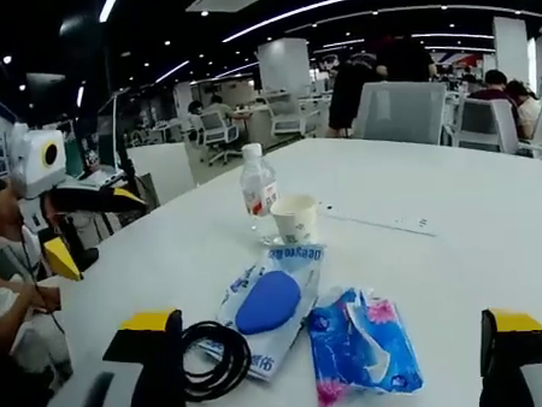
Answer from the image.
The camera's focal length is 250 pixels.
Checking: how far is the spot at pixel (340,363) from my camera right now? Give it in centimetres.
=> 21.3 cm or so.
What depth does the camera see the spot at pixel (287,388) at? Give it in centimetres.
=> The spot at pixel (287,388) sits about 21.6 cm away.
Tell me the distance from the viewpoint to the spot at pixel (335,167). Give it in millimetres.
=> The depth is 764 mm.
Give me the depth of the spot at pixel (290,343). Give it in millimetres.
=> About 255 mm from the camera.
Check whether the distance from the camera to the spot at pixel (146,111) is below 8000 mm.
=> Yes.
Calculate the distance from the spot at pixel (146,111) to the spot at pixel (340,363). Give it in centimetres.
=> Roughly 662.9 cm.
